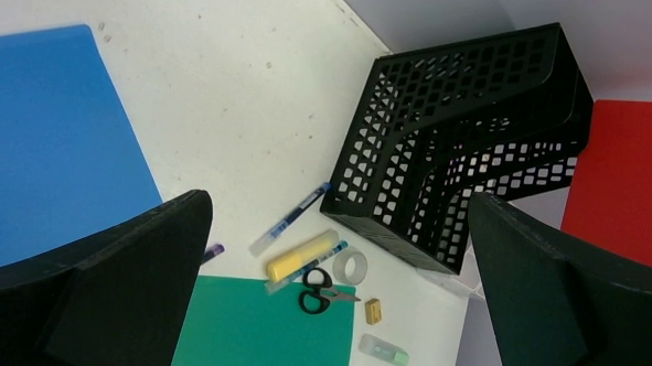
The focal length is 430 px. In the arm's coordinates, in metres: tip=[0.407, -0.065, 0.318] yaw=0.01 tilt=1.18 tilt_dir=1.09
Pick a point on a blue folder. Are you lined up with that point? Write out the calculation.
Blue folder: pixel (74, 171)
Spot straight below the gripper: (67, 191)
Error right in the picture ~ 0.005 m
Error up in the picture ~ 0.017 m
Picture right, in the arm's axes = (cos(yaw), sin(yaw)) = (cos(0.01), sin(0.01)) = (1.000, 0.010)
Picture up, in the arm's axes = (-sin(yaw), cos(yaw)) = (-0.010, 1.000)
Move = error right * picture right + error up * picture up = 0.005 * (1.000, 0.010) + 0.017 * (-0.010, 1.000) = (0.005, 0.017) m
Goal = tip + move = (0.407, -0.065) + (0.005, 0.017) = (0.412, -0.048) m
Distance to move = sqrt(0.005**2 + 0.017**2) = 0.018 m
Lined up (within 0.02 m)? 0.018 < 0.02, so yes
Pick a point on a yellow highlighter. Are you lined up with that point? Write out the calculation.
Yellow highlighter: pixel (290, 261)
Spot straight below the gripper: (67, 191)
Error right in the picture ~ 0.236 m
Error up in the picture ~ -0.089 m
Picture right, in the arm's axes = (cos(yaw), sin(yaw)) = (cos(0.01), sin(0.01)) = (1.000, 0.010)
Picture up, in the arm's axes = (-sin(yaw), cos(yaw)) = (-0.010, 1.000)
Move = error right * picture right + error up * picture up = 0.236 * (1.000, 0.010) + (-0.089) * (-0.010, 1.000) = (0.237, -0.087) m
Goal = tip + move = (0.407, -0.065) + (0.237, -0.087) = (0.644, -0.152) m
Distance to move = sqrt(0.237**2 + (-0.087)**2) = 0.252 m
Lined up (within 0.02 m)? 0.252 >= 0.02, so no
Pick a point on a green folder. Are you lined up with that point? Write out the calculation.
Green folder: pixel (250, 353)
Spot straight below the gripper: (67, 191)
Error right in the picture ~ 0.189 m
Error up in the picture ~ -0.188 m
Picture right, in the arm's axes = (cos(yaw), sin(yaw)) = (cos(0.01), sin(0.01)) = (1.000, 0.010)
Picture up, in the arm's axes = (-sin(yaw), cos(yaw)) = (-0.010, 1.000)
Move = error right * picture right + error up * picture up = 0.189 * (1.000, 0.010) + (-0.188) * (-0.010, 1.000) = (0.191, -0.186) m
Goal = tip + move = (0.407, -0.065) + (0.191, -0.186) = (0.598, -0.251) m
Distance to move = sqrt(0.191**2 + (-0.186)**2) = 0.267 m
Lined up (within 0.02 m)? 0.267 >= 0.02, so no
